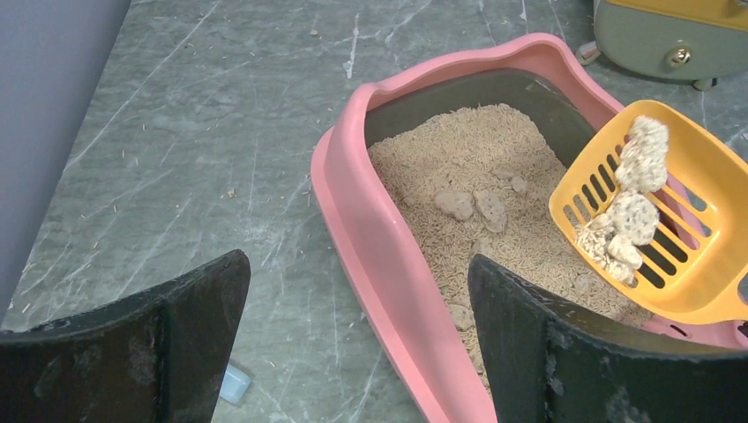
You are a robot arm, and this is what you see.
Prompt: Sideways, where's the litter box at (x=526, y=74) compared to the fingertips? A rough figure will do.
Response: Right 6 in.

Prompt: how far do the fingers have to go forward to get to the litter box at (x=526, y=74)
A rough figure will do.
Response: About 11 in.

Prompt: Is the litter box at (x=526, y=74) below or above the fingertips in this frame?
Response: Above.

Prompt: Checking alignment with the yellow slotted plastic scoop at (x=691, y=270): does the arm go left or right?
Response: Right.

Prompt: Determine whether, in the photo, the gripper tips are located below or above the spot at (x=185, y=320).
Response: Above.

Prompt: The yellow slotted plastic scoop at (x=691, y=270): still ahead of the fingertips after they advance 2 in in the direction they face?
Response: Nope.

